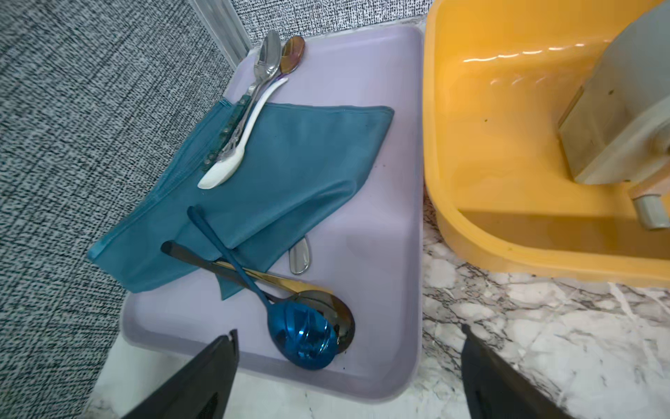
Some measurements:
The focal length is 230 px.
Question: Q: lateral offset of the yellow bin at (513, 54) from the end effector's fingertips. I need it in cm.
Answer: 17.4 cm to the right

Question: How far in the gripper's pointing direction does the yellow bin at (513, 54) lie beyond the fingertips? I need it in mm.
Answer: about 220 mm

